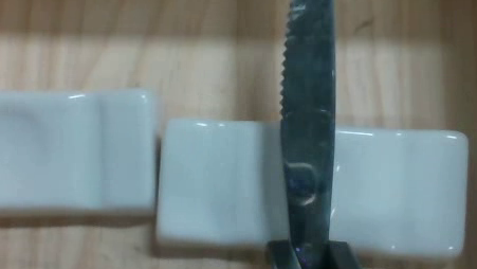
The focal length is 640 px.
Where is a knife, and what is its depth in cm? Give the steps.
Pixel: (309, 110)
Opposite edges: (283, 79), (334, 80)
Apparent size = sqrt((334 - 283)**2 + (80 - 79)**2) = 51 px
Physical size ~ 1.5 cm
Depth = focal length * physical size / apparent size = 640 * 1.5 / 51 = 18.8 cm
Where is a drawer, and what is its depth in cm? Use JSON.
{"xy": [181, 3], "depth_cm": 26.7}
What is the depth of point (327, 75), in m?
0.184
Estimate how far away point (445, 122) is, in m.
0.251
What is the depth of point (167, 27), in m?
0.265
